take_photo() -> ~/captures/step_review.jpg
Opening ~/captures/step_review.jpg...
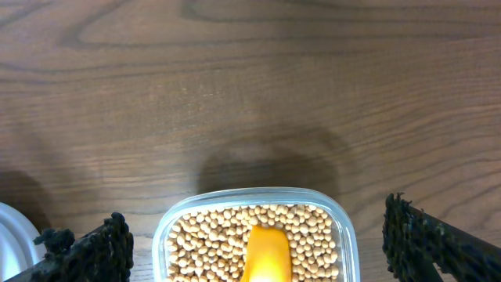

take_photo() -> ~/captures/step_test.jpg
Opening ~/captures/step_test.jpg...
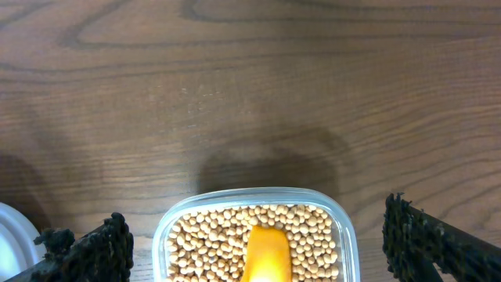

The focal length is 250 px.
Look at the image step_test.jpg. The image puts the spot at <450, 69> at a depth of 253 mm.
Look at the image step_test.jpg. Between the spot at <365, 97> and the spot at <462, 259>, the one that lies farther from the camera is the spot at <365, 97>.
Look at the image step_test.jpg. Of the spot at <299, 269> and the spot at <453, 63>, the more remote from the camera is the spot at <453, 63>.
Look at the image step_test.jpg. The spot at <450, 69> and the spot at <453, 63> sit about 7 mm from each other.
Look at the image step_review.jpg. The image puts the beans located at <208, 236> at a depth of 214 mm.
